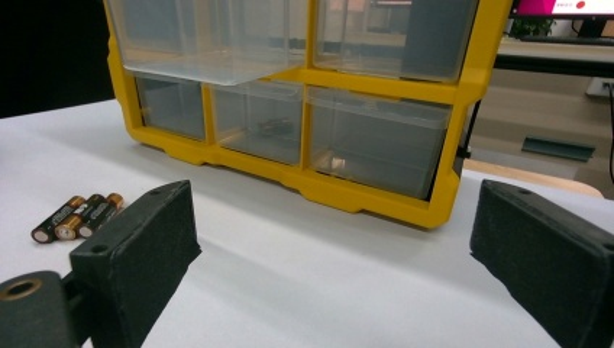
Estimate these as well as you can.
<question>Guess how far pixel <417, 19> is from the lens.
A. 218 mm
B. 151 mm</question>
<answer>A</answer>
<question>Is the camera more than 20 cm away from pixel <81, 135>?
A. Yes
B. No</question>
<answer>A</answer>
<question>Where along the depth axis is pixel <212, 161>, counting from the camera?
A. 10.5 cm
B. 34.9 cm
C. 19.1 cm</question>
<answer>B</answer>
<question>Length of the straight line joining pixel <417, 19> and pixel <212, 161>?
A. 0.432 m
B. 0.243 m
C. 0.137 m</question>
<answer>B</answer>
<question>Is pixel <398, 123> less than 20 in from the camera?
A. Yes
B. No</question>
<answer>A</answer>
